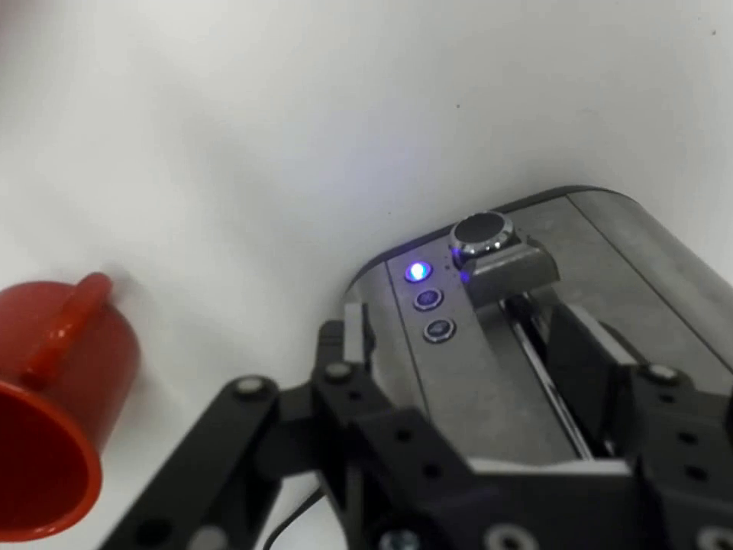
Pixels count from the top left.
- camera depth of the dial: 21 centimetres.
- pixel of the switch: (x=510, y=270)
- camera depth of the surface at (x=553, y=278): 18 centimetres.
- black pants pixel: No black pants in view.
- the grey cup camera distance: No grey cup in view.
